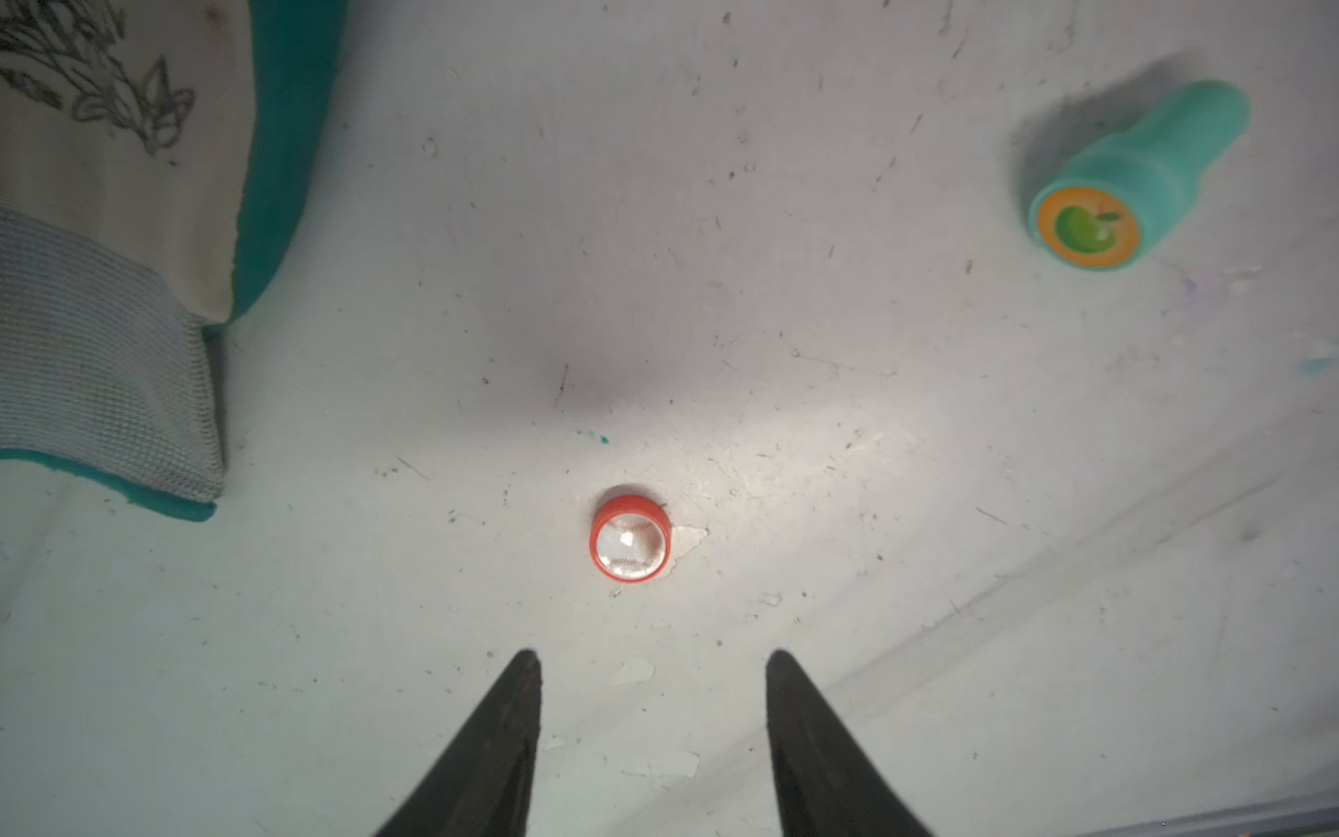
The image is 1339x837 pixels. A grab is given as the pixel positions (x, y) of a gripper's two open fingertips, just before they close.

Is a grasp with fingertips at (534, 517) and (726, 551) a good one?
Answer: Yes

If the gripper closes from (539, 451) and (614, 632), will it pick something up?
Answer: No

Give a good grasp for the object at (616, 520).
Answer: [[559, 527], [702, 544]]

